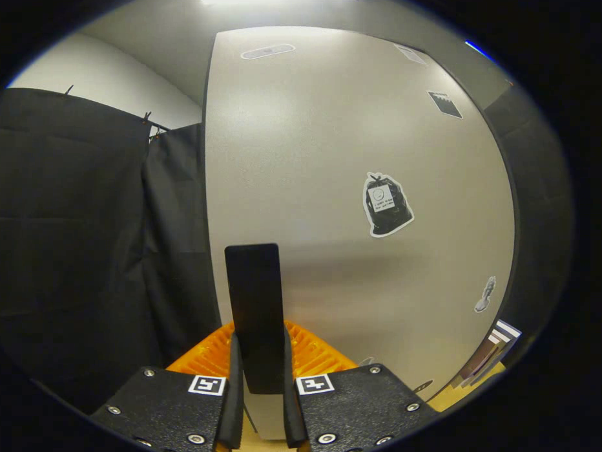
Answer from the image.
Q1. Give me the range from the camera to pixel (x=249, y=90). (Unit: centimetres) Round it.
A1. approx. 16 centimetres

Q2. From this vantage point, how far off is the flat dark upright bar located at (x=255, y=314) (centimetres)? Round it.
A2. approx. 12 centimetres

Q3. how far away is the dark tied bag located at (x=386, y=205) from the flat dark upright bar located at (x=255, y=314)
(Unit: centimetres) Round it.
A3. approx. 14 centimetres

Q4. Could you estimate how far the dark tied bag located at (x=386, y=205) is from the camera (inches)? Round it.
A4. approx. 7 inches

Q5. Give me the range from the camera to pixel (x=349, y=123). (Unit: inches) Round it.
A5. approx. 6 inches

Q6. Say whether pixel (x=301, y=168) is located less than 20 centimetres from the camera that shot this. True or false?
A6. true

